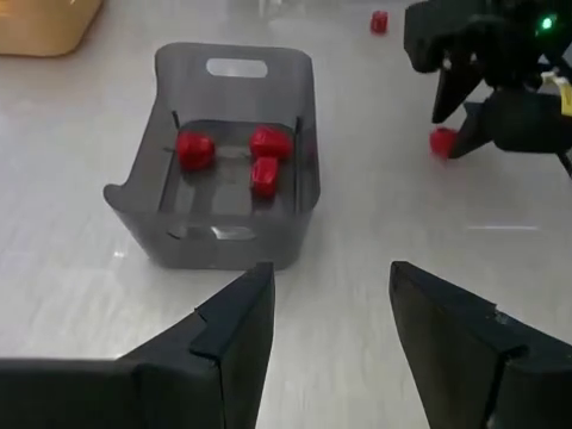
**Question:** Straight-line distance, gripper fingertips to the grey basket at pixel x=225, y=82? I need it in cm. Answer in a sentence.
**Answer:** The gap between the jaw tips and the grey basket at pixel x=225, y=82 is about 31.4 centimetres.

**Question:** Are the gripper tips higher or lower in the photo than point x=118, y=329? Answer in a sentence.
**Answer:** In the photo, the gripper tips appear higher than point x=118, y=329.

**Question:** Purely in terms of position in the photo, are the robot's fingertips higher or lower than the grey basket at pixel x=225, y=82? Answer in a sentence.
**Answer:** The robot's fingertips are lower in the photo.

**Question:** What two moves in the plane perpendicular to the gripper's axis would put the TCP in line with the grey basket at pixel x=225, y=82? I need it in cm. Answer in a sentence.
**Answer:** To line the gripper up with the grey basket at pixel x=225, y=82 in its own frame, it should move 8.1 centimetres left and 5.2 centimetres up.

